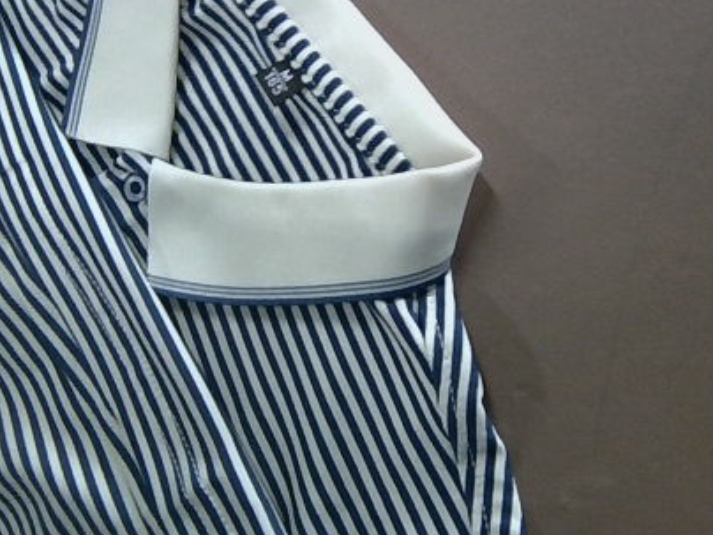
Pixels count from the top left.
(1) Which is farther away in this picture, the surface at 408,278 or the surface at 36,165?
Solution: The surface at 36,165.
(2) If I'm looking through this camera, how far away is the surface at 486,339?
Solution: 26.7 centimeters.
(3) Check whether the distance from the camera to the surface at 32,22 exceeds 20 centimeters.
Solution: Yep.
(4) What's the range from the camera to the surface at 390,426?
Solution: 26.9 centimeters.
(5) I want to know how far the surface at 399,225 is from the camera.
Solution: 26.3 centimeters.
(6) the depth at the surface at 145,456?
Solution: 29.2 centimeters.
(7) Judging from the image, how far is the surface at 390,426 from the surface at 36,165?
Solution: 16.6 centimeters.
